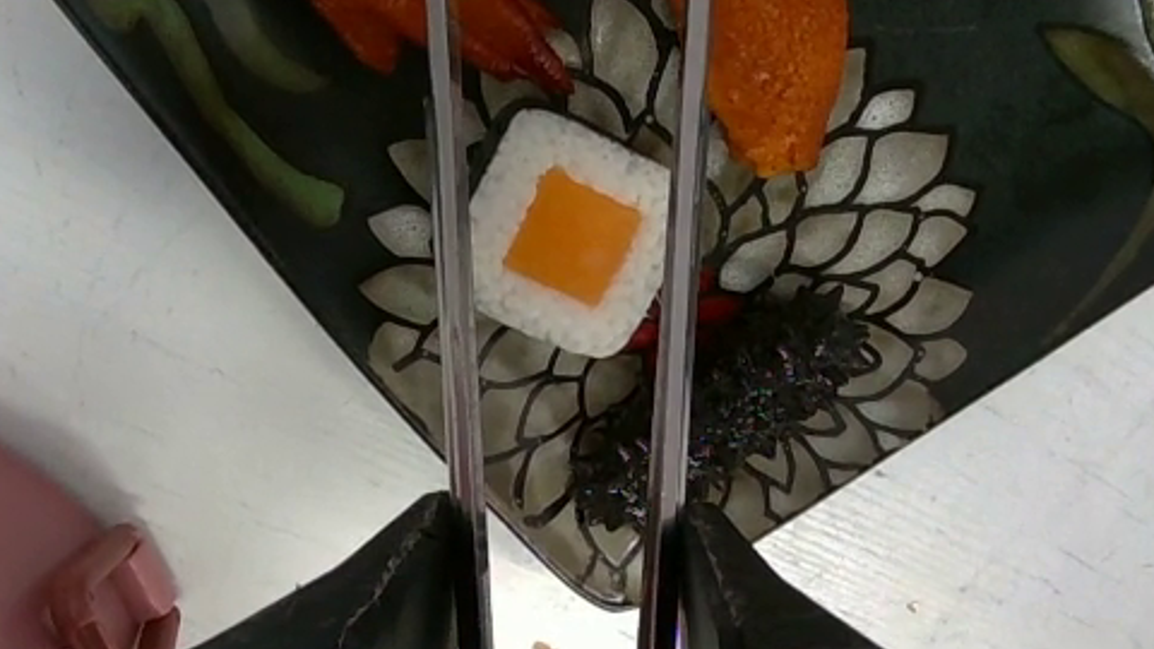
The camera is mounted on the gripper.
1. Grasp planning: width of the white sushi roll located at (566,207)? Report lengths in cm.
Around 4.0 centimeters across.
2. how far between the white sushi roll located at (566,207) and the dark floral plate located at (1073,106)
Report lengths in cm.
They're about 11.6 centimeters apart.
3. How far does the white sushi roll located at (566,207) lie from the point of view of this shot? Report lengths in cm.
The camera is 17.7 centimeters from the white sushi roll located at (566,207).
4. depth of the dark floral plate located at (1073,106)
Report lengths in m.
The dark floral plate located at (1073,106) sits about 0.203 meters away.
